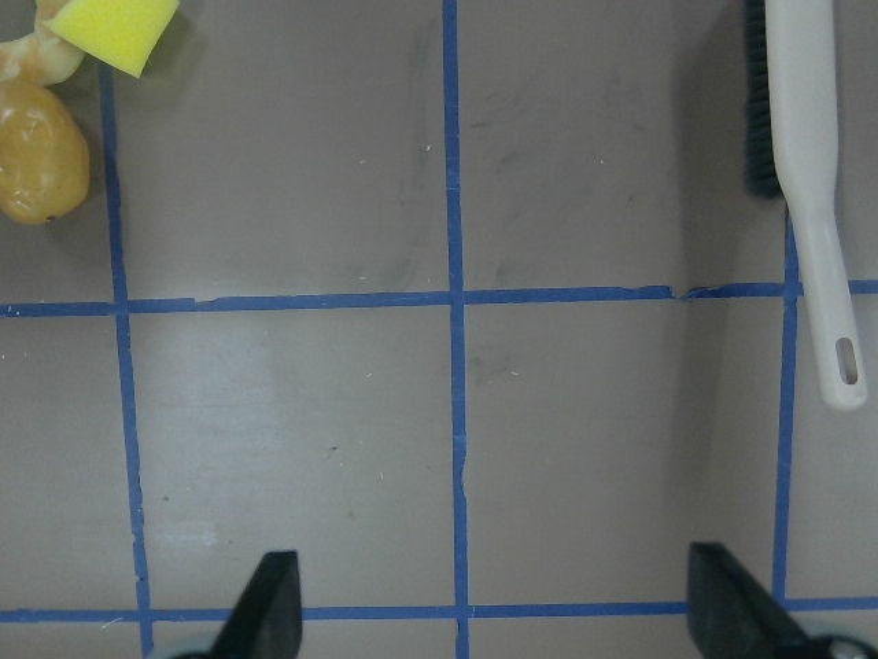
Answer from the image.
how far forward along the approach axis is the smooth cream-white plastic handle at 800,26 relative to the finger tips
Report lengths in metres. 0.253 metres
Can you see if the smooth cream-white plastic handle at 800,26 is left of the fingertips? nope
